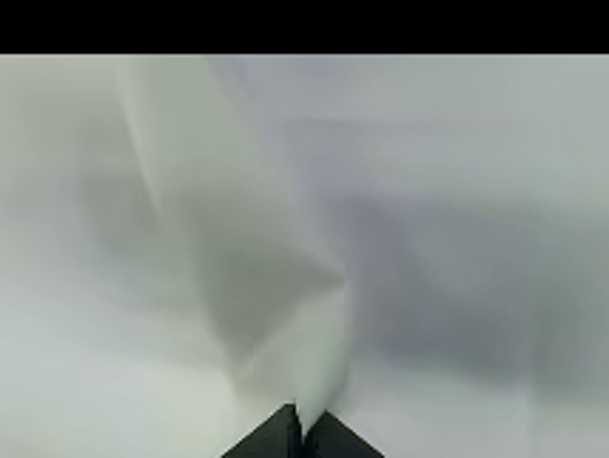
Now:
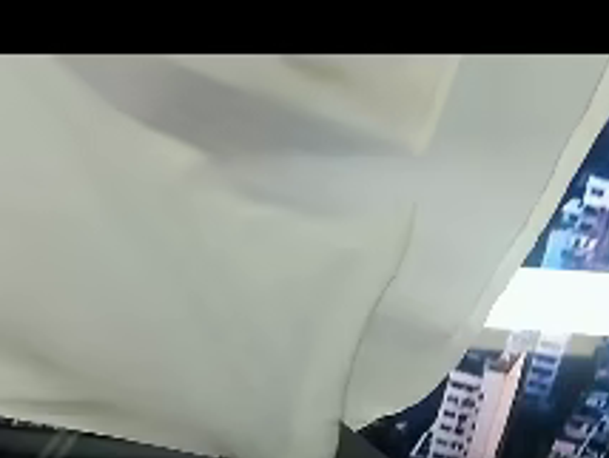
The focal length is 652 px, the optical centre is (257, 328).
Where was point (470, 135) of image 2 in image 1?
out of view
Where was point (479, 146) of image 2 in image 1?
out of view
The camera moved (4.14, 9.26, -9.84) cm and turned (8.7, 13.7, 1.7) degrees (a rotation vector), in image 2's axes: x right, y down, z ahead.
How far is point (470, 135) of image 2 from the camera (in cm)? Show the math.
Match in image 1: out of view, so can't triangulate
Depth by eye ≈ 25.6 cm
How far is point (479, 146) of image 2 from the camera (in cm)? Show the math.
Match in image 1: out of view, so can't triangulate
Depth by eye ≈ 25.8 cm
